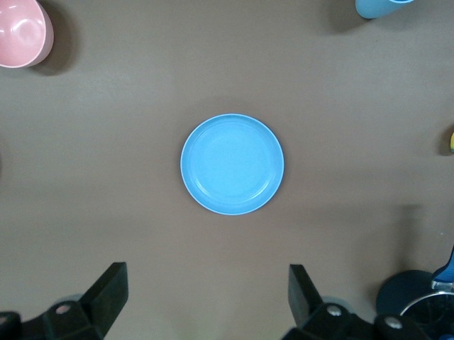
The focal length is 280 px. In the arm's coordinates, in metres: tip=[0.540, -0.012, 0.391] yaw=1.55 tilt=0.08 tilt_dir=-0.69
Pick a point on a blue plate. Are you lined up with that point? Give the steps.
Blue plate: pixel (232, 163)
Where the gripper would land: (230, 167)
Offset right in the image ≈ 0.004 m
Offset up in the image ≈ 0.008 m
Image right, in the arm's axes = (cos(yaw), sin(yaw)) = (cos(1.55), sin(1.55)) = (0.021, 1.000)
Image up, in the arm's axes = (-sin(yaw), cos(yaw)) = (-1.000, 0.021)
Move = offset right * image right + offset up * image up = 0.004 * (0.021, 1.000) + 0.008 * (-1.000, 0.021) = (-0.008, 0.004) m
Goal = tip + move = (0.540, -0.012) + (-0.008, 0.004) = (0.532, -0.008) m
Distance to move = sqrt((-0.008)^2 + 0.004^2) = 0.009 m
Lined up (within 0.02 m)? 0.009 < 0.02, so yes
